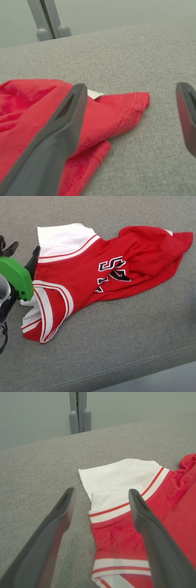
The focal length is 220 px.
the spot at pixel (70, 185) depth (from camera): 18.5 cm
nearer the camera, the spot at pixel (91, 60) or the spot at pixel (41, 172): The spot at pixel (41, 172)
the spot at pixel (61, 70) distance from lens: 31.8 cm
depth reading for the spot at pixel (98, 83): 28.4 cm
